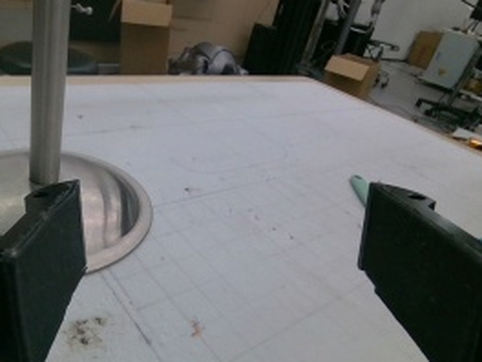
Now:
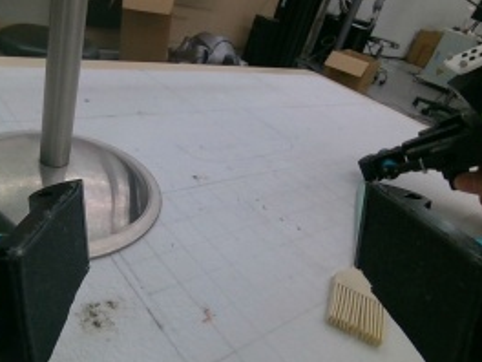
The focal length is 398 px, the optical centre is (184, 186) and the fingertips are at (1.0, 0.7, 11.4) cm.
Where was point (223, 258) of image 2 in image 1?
[214, 270]
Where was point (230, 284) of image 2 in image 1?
[221, 296]
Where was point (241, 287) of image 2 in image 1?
[232, 299]
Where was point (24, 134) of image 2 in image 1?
[17, 152]
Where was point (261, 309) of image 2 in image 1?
[251, 321]
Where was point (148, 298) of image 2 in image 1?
[137, 313]
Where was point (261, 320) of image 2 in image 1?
[251, 332]
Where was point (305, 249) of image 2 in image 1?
[298, 258]
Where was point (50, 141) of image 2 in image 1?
[38, 158]
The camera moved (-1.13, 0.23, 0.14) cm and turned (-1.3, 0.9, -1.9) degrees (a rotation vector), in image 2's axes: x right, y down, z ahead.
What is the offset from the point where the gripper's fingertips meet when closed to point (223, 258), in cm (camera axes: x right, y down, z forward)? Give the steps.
Same point in image 1: (214, 270)
Lens distortion: small
Without the rotation = (214, 270) rotated by (1.3, -0.9, 1.9) degrees = (205, 261)
Parallax in x = 205 − 223 = -18 px
Pixels from centre = 205 − 184 = 21 px
Depth = (focal length × move right − pixels from centre × move ahead) ÷ parallax = (398 × (-1.13) − 21 × 0.14) ÷ (-18) = (-449.74 − 2.94) ÷ (-18) = -452.68 ÷ (-18) = 25.1 cm
Right of the camera = (x − centre x) × depth ÷ focal length = (223 − 184) × 25.1 ÷ 398 = 2.5 cm
Down from the camera = (y − centre y) × depth ÷ focal length = (258 − 186) × 25.1 ÷ 398 = 4.5 cm
From the fingertips = (right, down, depth) − fingertips = (2.5, 4.5, 25.1) − (1.0, 0.7, 11.4) = (1.5, 3.8, 13.7) cm
Between the fingers? no
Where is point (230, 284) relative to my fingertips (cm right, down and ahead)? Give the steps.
Same point in image 1: (221, 296)
Lens distortion: small
Without the rotation = (221, 296) rotated by (1.3, -0.9, 1.9) degrees = (211, 287)
Parallax in x = 211 − 230 = -19 px
Pixels from centre = 211 − 184 = 27 px
Depth = (focal length × move right − pixels from centre × move ahead) ÷ parallax = (398 × (-1.13) − 27 × 0.14) ÷ (-19) = (-449.74 − 3.78) ÷ (-19) = -453.52 ÷ (-19) = 23.9 cm
Right of the camera = (x − centre x) × depth ÷ focal length = (230 − 184) × 23.9 ÷ 398 = 2.8 cm
Down from the camera = (y − centre y) × depth ÷ focal length = (284 − 186) × 23.9 ÷ 398 = 5.9 cm
From the fingertips = (right, down, depth) − fingertips = (2.8, 5.9, 23.9) − (1.0, 0.7, 11.4) = (1.8, 5.2, 12.5) cm
Between the fingers? no
